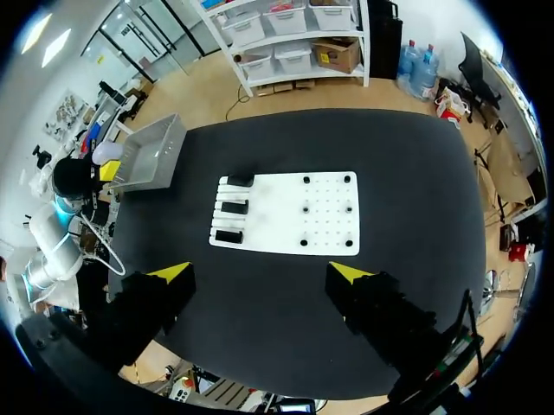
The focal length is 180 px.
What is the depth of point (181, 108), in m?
2.04
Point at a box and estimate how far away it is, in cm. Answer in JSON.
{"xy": [151, 151], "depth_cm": 58.6}
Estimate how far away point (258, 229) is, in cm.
34.9
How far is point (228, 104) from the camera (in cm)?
171.7
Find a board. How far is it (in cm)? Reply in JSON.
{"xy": [290, 212], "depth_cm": 34.1}
